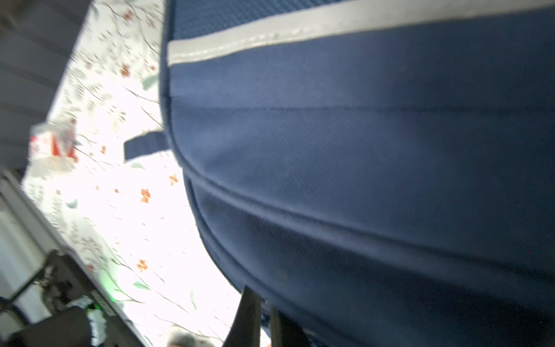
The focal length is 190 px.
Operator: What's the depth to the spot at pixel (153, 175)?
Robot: 9.3 inches
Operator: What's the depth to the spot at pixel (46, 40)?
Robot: 12.3 inches
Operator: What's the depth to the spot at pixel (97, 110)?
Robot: 10.9 inches
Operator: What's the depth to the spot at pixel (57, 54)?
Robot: 12.9 inches
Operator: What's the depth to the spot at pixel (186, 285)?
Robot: 8.3 inches
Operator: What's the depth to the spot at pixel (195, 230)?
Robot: 8.4 inches
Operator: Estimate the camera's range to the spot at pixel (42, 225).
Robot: 11.8 inches
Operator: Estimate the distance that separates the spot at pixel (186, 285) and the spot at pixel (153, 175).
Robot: 4.9 inches
